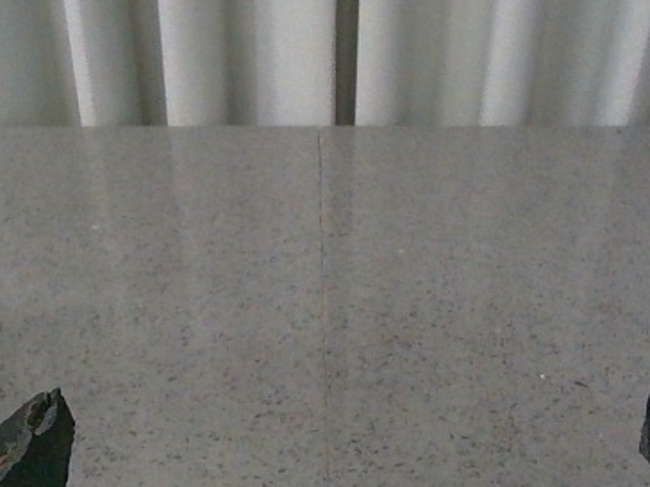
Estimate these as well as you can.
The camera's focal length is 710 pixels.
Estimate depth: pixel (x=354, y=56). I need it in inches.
26.5 in
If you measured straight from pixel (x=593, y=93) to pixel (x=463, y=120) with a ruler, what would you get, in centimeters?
12.8 cm
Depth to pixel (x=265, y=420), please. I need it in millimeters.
333 mm
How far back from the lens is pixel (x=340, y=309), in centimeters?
41.4 cm
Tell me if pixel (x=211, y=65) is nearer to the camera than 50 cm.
no
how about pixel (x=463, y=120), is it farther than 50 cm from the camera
yes
